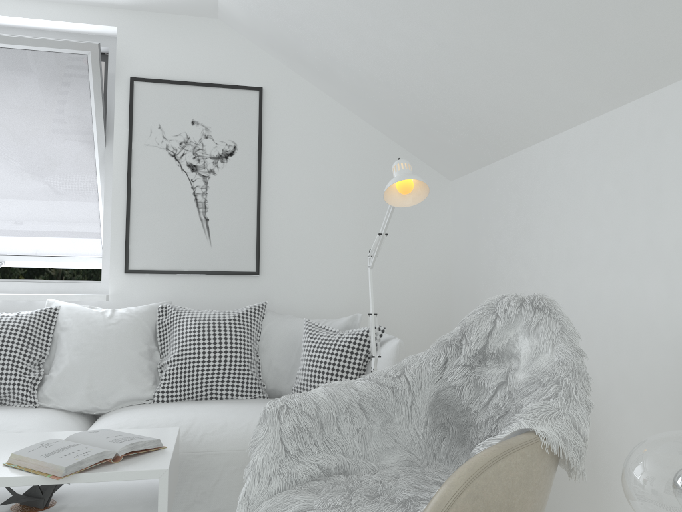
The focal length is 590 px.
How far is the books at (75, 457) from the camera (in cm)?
161.1
